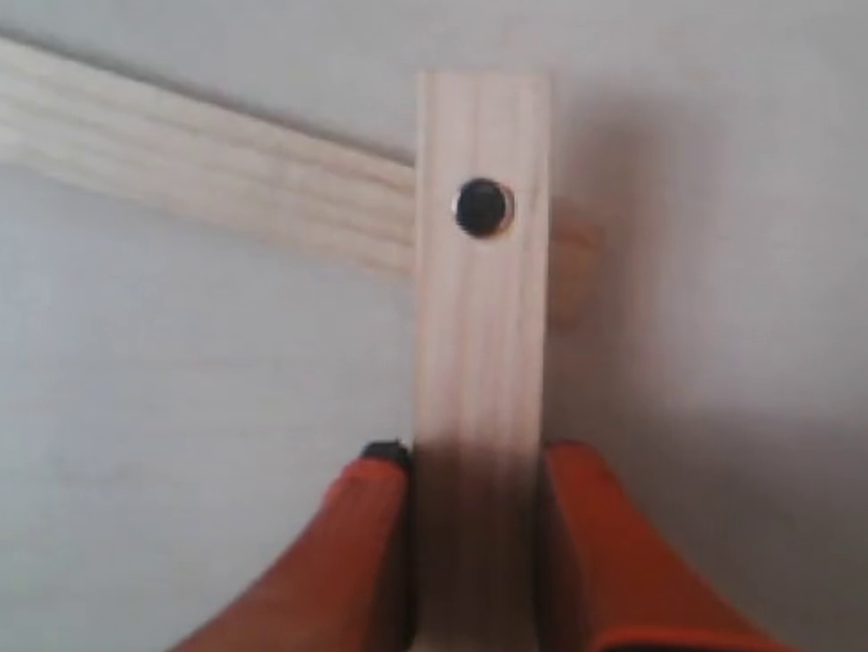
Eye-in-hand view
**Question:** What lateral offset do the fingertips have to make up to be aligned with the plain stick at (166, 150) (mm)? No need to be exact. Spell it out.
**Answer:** left: forty-six millimetres

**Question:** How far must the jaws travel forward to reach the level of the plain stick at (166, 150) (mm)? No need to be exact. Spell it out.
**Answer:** twenty-seven millimetres

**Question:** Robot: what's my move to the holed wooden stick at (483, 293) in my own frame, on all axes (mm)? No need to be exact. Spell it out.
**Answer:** right: zero millimetres, up: thirty-three millimetres, back: three millimetres

